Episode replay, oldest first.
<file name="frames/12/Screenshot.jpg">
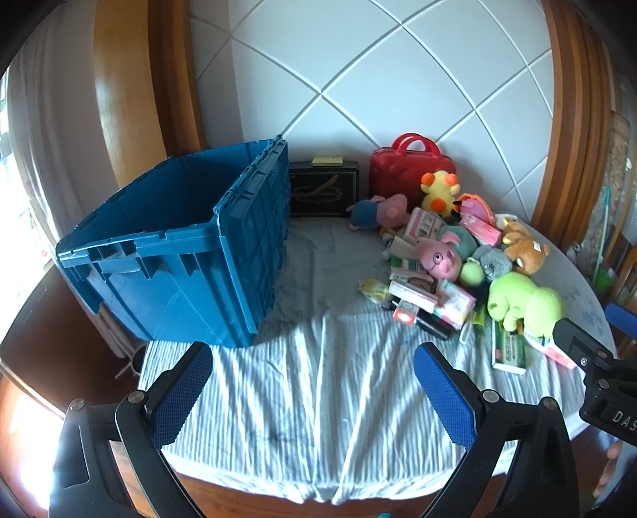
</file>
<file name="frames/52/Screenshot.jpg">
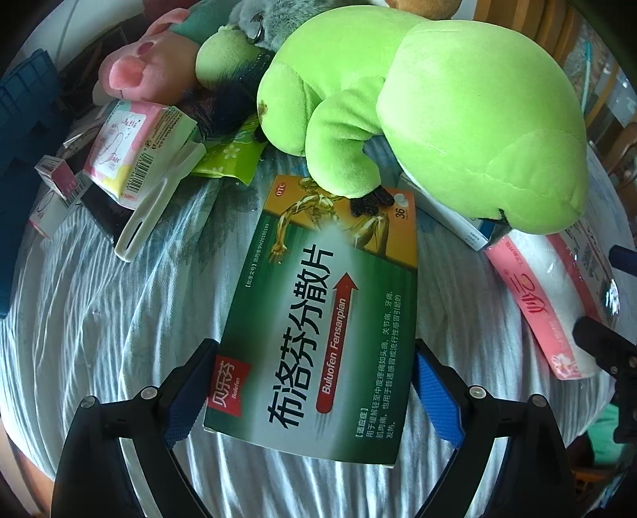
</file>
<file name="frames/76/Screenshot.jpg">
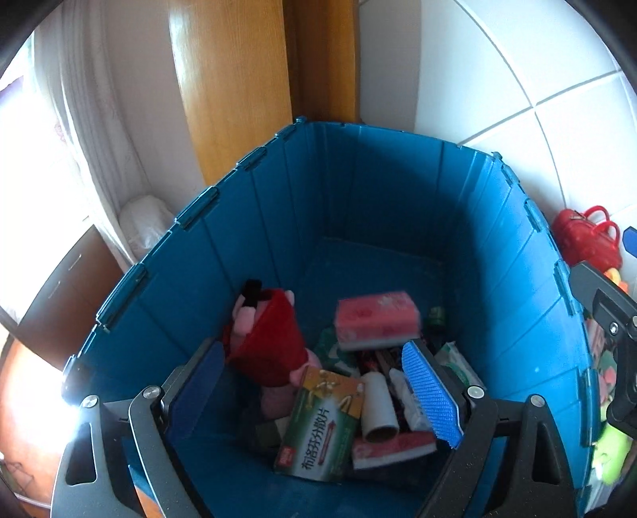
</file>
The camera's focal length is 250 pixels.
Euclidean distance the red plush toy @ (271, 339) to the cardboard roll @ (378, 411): 161 mm
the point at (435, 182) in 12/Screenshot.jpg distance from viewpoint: 638 mm
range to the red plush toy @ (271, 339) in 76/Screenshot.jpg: 262 mm
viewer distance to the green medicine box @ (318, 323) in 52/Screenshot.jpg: 101 mm
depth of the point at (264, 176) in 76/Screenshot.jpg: 318 mm
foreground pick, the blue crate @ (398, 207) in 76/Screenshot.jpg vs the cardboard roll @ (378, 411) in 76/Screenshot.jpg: the cardboard roll
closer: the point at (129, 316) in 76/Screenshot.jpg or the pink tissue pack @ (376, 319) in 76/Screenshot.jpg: the point at (129, 316) in 76/Screenshot.jpg
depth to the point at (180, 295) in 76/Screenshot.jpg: 209 mm
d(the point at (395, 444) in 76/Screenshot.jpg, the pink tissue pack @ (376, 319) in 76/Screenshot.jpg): 178 mm
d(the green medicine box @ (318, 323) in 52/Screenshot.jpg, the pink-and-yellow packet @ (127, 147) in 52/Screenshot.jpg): 155 mm
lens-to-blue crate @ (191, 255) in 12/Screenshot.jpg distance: 278 mm
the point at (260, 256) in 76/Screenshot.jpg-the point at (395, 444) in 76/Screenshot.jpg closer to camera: the point at (395, 444) in 76/Screenshot.jpg
